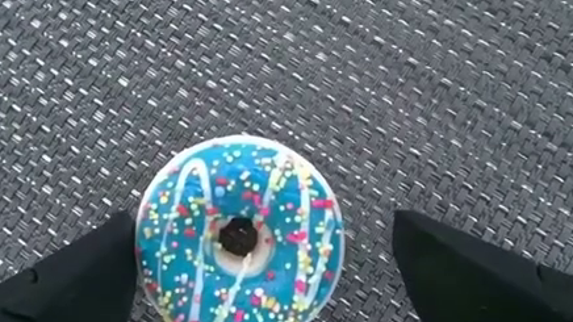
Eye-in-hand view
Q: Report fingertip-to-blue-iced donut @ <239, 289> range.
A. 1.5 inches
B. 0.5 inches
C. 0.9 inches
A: C
